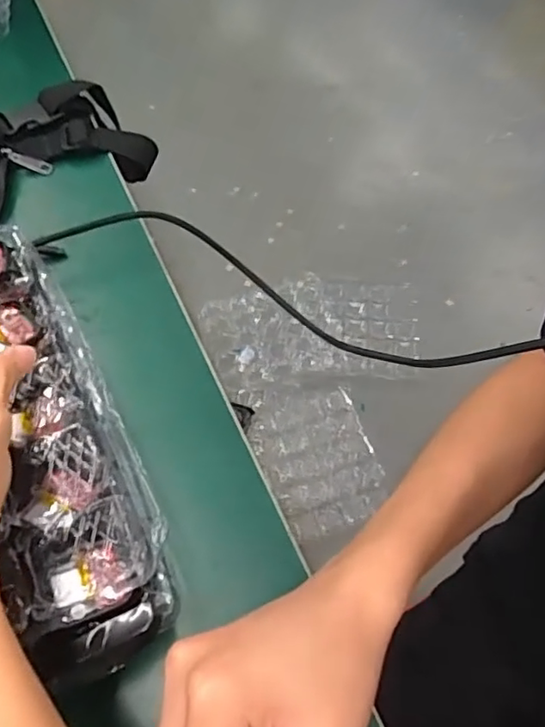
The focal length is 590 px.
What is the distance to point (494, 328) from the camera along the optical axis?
125.4cm

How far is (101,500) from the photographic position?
0.308 m

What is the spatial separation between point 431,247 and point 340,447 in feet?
1.731

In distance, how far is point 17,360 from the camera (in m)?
0.327

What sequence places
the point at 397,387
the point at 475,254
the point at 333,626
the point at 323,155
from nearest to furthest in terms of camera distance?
the point at 333,626 → the point at 397,387 → the point at 475,254 → the point at 323,155

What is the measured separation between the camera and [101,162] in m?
0.513

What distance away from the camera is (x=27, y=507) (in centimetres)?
31.7

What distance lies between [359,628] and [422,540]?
0.065 meters

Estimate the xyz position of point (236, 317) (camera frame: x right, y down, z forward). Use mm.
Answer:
(-76, -99, 1269)

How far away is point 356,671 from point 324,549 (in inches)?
32.01

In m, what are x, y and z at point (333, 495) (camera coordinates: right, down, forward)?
(0.112, 0.243, 1.090)

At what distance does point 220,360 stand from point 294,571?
2.925ft

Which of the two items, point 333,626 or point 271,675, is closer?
point 271,675

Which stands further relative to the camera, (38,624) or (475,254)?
(475,254)

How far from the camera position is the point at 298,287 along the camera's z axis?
1.295m

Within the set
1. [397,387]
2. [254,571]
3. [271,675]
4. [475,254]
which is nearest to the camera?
[271,675]

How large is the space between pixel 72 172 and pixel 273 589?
1.249 ft

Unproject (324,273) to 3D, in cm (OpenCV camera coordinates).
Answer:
(11.6, -20.0, 131.9)

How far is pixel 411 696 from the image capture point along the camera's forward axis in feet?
1.533

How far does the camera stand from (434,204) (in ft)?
4.606

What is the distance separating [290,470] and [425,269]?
21.89 inches

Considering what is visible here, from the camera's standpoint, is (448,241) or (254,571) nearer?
(254,571)

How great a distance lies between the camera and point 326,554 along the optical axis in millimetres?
1043
